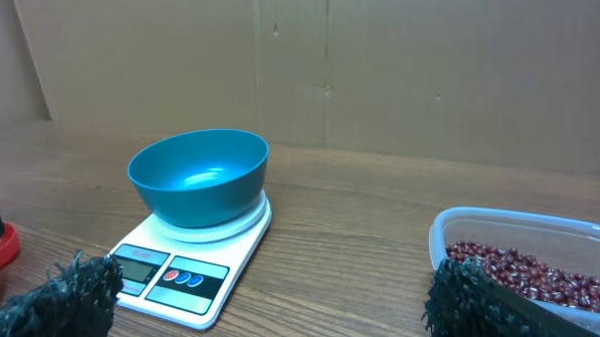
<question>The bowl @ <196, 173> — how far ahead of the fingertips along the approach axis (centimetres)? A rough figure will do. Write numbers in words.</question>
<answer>thirty-four centimetres</answer>
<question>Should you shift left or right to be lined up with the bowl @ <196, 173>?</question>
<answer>left</answer>
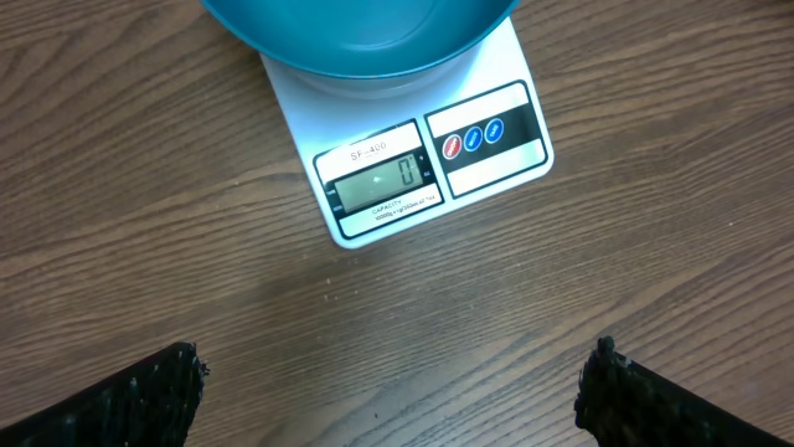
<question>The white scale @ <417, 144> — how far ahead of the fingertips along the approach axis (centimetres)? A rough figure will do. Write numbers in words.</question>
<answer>seventeen centimetres</answer>
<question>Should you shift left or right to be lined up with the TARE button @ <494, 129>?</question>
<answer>right</answer>
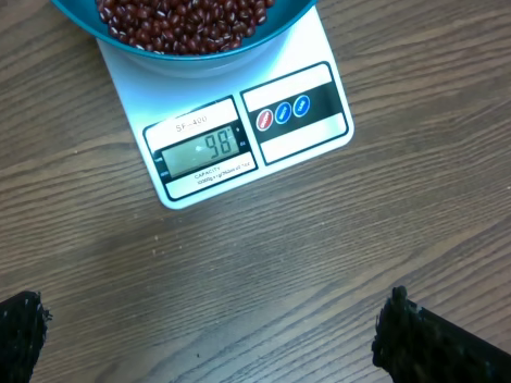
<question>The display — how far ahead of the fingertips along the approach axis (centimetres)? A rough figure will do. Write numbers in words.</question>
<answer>seventeen centimetres</answer>
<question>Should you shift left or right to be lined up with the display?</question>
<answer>left</answer>
